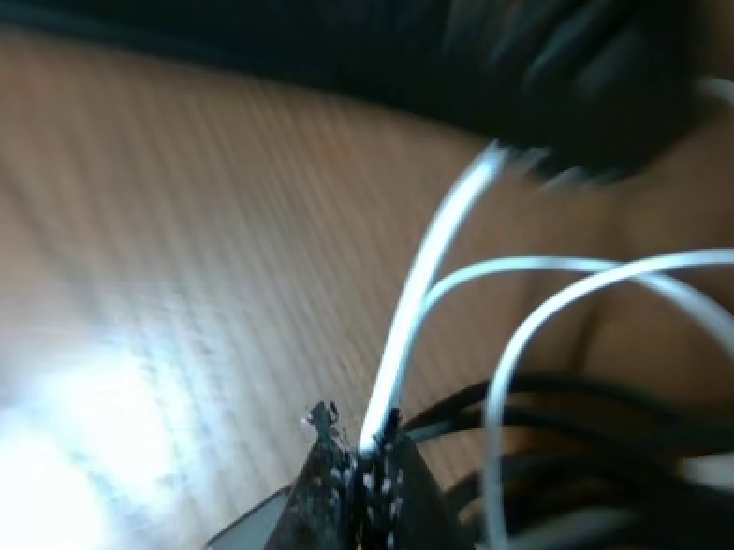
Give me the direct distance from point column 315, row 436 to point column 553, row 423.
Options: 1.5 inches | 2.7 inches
2.7 inches

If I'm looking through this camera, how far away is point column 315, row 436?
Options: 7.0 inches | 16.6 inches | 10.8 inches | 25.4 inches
7.0 inches

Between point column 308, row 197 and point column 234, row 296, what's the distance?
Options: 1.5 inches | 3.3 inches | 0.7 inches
1.5 inches

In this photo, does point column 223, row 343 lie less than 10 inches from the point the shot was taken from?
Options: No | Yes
Yes

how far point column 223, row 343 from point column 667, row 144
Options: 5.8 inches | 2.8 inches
5.8 inches

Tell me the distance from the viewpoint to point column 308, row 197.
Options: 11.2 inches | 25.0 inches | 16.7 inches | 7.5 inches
7.5 inches

